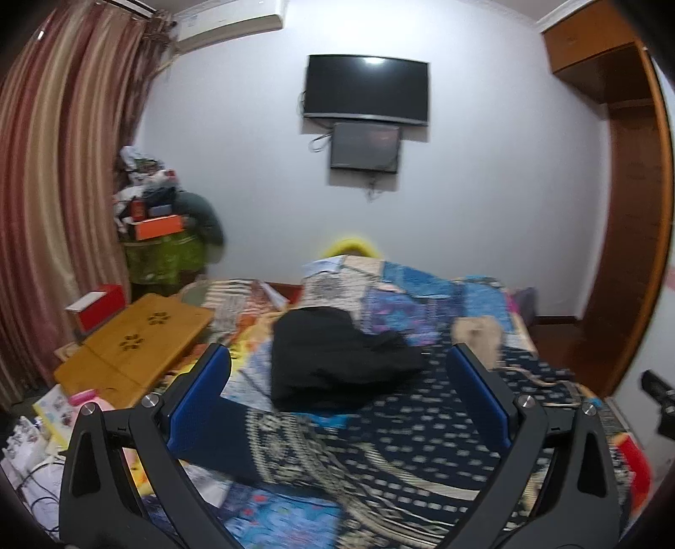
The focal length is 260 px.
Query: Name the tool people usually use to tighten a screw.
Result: A screwdriver
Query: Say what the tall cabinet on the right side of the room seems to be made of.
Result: It seems to be made of wood.
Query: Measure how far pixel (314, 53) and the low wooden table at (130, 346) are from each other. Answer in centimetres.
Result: 174.7
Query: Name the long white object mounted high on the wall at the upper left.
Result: An air conditioner
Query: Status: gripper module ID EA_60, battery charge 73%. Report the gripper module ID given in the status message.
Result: The gripper module ID is EA_60.
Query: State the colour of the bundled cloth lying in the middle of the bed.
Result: The bundled cloth is black.
